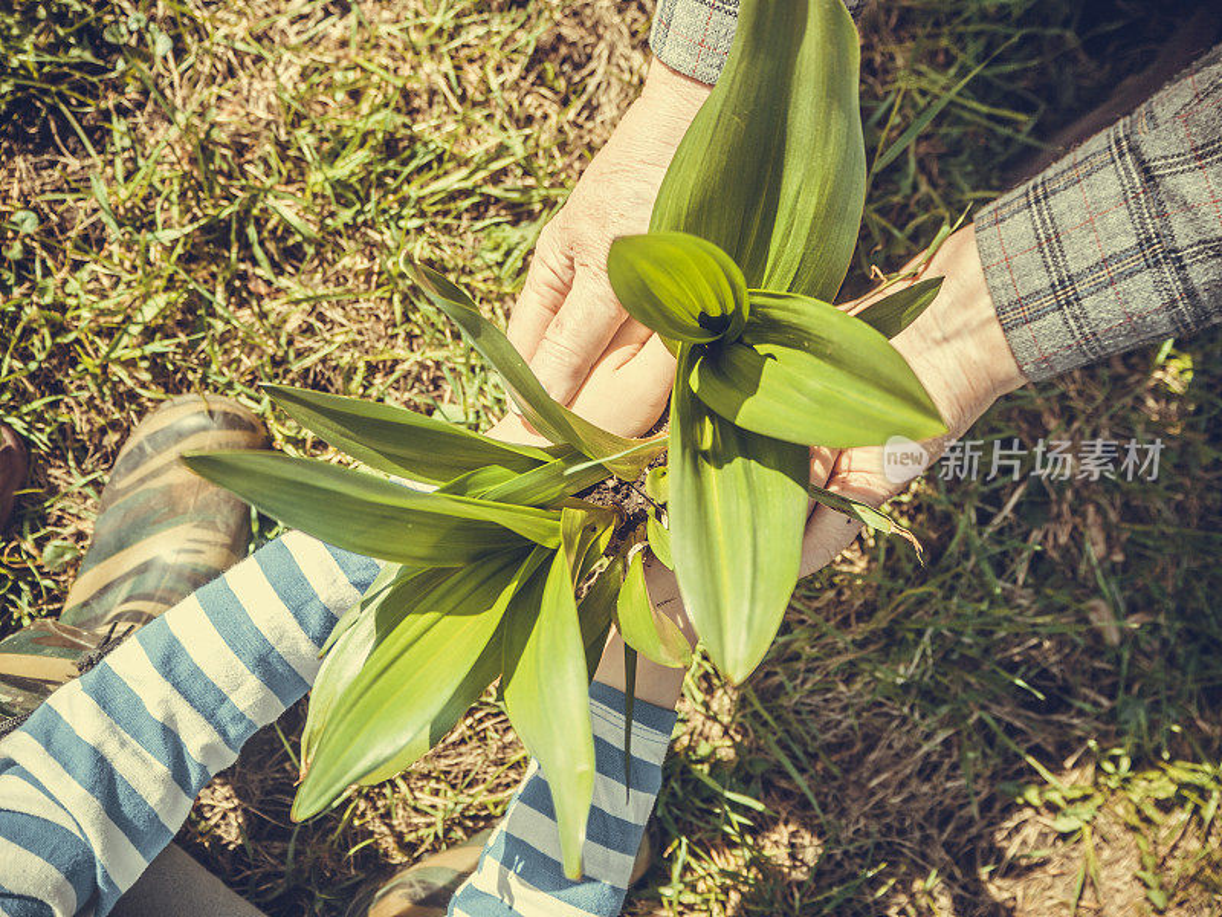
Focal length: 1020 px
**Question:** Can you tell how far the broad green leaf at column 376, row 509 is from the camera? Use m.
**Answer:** 0.40 m

